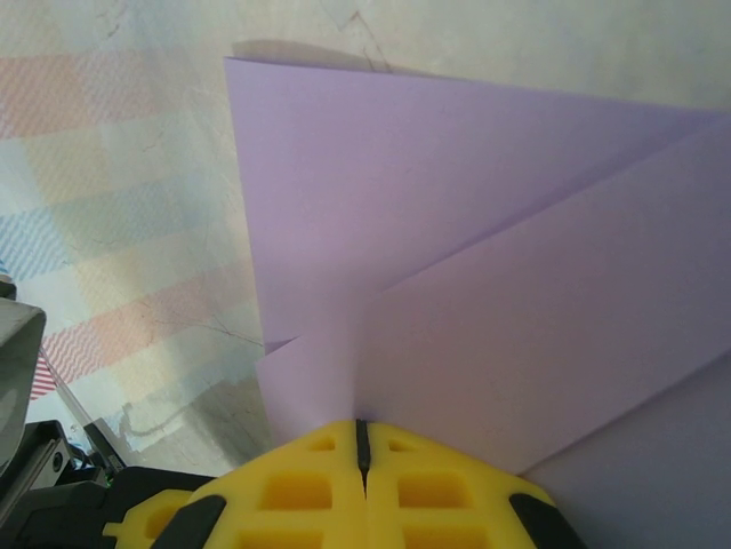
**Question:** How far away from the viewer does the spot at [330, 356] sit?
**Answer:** 92 millimeters

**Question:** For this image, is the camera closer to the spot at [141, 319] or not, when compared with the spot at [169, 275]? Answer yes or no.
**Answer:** no

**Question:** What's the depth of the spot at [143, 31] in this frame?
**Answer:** 96 millimeters

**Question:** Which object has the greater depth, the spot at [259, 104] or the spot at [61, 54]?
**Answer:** the spot at [61, 54]

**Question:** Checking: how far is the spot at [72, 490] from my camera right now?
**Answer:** 117 millimeters

